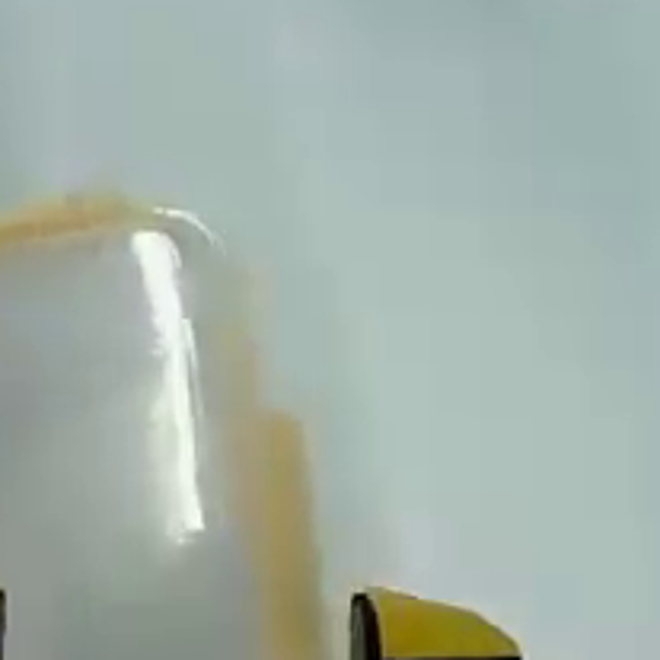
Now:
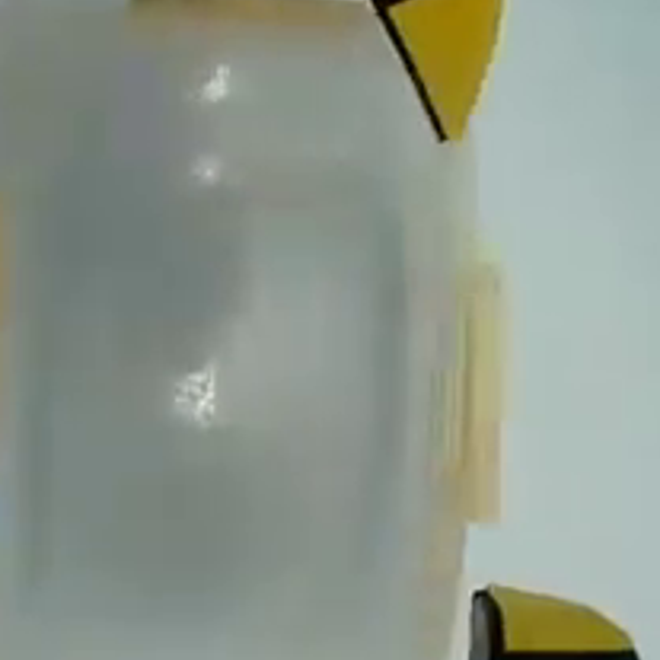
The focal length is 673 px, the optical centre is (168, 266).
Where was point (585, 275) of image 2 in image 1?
[477, 363]
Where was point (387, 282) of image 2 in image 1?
[255, 421]
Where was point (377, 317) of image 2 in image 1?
[250, 459]
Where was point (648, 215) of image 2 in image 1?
[543, 277]
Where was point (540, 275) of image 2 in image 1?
[425, 376]
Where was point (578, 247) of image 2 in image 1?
[465, 334]
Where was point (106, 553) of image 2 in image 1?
out of view
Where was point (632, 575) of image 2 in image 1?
[590, 655]
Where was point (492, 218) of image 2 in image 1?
[362, 328]
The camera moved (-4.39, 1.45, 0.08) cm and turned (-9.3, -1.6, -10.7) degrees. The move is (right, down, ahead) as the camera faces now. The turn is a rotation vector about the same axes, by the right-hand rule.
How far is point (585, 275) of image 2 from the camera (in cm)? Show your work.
In image 1: (477, 363)
Lens distortion: too large to triangulate
Depth by eye: about 20.5 cm
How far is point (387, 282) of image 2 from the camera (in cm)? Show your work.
In image 1: (255, 421)
Lens distortion: too large to triangulate
Depth by eye: about 20.9 cm
